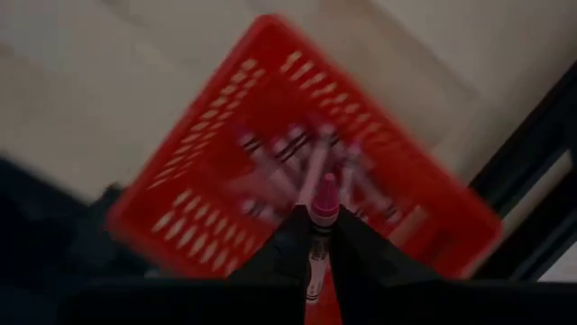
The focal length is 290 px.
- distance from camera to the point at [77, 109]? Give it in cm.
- Roughly 16.4cm from the viewpoint.
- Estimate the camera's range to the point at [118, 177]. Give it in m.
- 0.175m or so.
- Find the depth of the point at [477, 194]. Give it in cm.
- Roughly 18.1cm.
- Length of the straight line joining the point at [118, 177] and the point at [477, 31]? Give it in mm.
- Straight line: 225mm.
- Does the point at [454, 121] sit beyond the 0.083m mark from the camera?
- Yes
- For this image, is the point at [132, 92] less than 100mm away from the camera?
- No
